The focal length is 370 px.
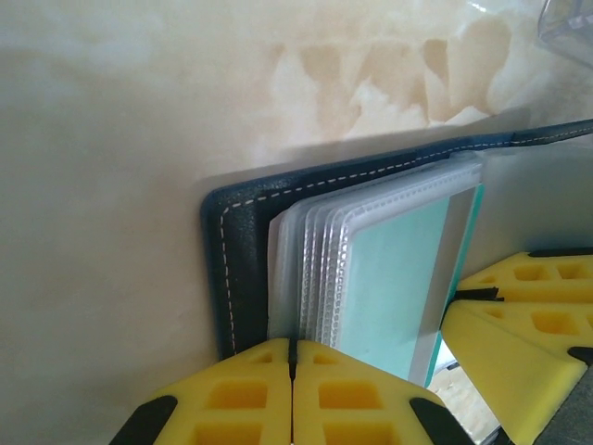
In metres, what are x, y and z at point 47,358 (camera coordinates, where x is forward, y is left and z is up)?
(0.064, 0.043, -0.023)

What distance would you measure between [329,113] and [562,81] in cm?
11.3

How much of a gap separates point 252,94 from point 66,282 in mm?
46

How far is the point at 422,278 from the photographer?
0.343ft

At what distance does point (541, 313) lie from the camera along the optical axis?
4.18 inches

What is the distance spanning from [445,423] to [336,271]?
0.107 feet

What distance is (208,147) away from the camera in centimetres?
6.6

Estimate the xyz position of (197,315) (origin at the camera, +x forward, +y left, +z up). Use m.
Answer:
(0.079, 0.020, -0.020)

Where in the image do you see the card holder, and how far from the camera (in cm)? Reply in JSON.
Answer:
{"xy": [243, 269], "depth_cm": 7.7}

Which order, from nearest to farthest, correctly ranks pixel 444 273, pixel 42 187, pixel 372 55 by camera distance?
pixel 42 187
pixel 372 55
pixel 444 273

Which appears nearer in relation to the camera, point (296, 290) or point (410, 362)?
point (296, 290)

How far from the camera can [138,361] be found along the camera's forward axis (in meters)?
0.075

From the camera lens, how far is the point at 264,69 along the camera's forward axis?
6.6cm

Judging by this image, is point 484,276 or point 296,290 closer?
point 296,290

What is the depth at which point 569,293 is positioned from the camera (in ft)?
0.371

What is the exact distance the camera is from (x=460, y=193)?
9.8 centimetres

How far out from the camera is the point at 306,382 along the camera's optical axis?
6.9 centimetres

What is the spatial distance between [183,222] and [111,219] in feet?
0.041

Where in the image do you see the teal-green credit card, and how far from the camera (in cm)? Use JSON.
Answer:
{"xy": [398, 278], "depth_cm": 9.7}
